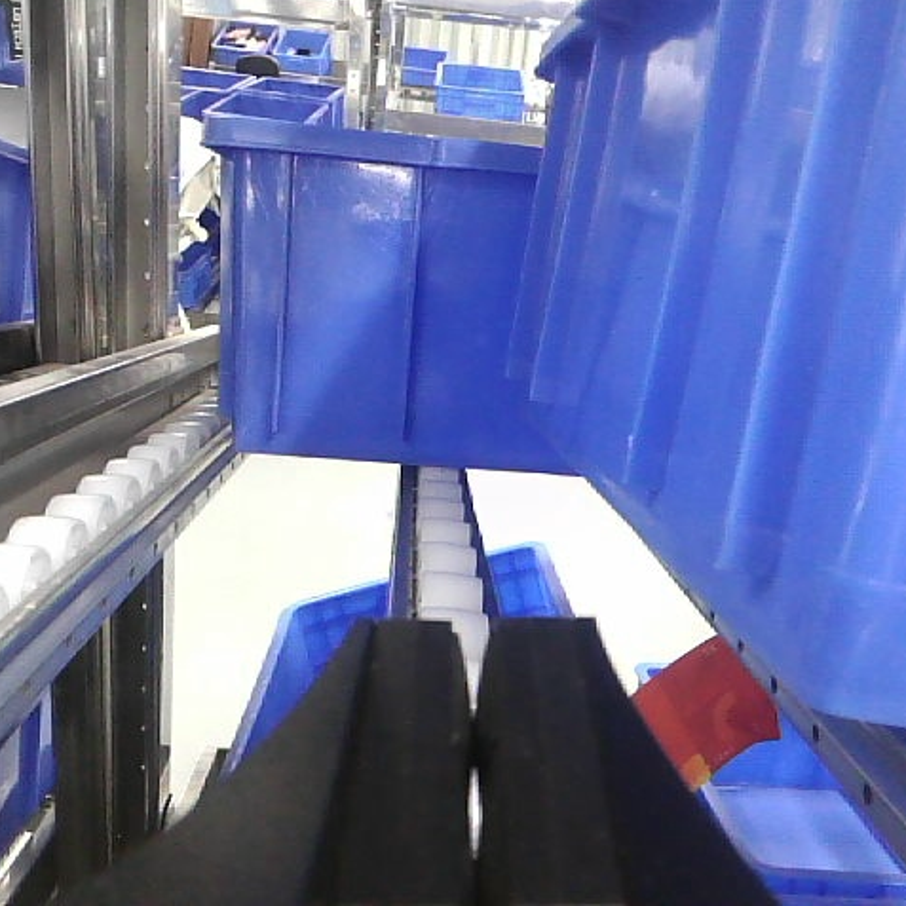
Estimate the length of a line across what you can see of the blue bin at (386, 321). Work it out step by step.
Real size ~ 17.6 cm
Edge pixels: (374, 132), (395, 460)
Apparent size = sqrt((395 - 374)**2 + (460 - 132)**2) = 329 px
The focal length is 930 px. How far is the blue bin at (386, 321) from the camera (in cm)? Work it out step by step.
Distance from the camera = focal length * real size / apparent size = 930 * 17.6 / 329 = 49.8 cm
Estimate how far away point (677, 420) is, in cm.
26.4
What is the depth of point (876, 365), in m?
0.18
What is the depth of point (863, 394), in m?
0.18
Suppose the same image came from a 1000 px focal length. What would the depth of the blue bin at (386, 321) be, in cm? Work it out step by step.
Distance from the camera = focal length * real size / apparent size = 1000 * 17.6 / 329 = 53.5 cm
